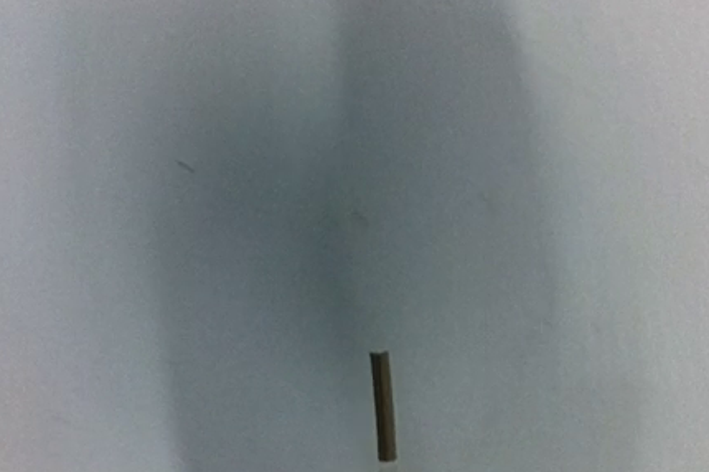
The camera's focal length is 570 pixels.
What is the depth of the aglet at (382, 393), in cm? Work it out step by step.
Actual size ~ 2.7 cm
Edge pixels: (379, 351), (388, 462)
Apparent size = sqrt((388 - 379)**2 + (462 - 351)**2) = 111 px
Distance from the camera = focal length * actual size / apparent size = 570 * 2.7 / 111 = 13.9 cm
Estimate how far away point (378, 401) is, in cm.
13.2
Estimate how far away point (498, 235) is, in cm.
12.8
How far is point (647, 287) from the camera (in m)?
0.125
